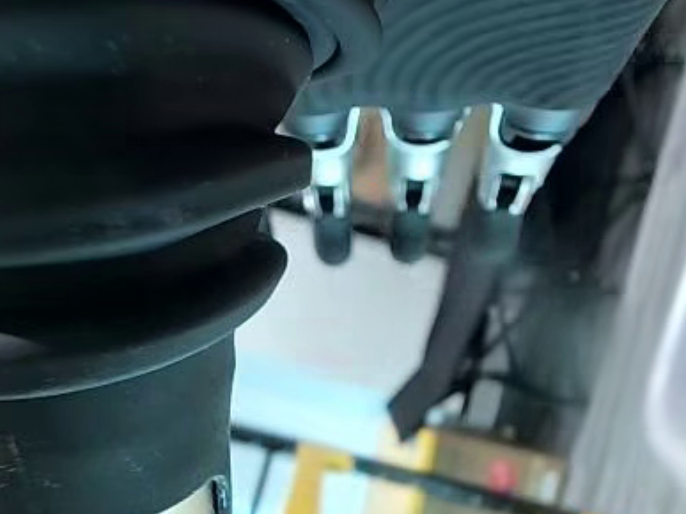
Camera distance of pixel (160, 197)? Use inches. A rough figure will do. 2 in
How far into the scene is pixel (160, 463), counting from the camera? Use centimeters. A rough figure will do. 7 cm
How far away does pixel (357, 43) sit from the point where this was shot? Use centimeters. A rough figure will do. 7 cm
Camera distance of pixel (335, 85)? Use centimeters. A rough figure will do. 10 cm
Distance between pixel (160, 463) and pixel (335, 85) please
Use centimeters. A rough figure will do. 7 cm
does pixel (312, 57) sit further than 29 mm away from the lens yes
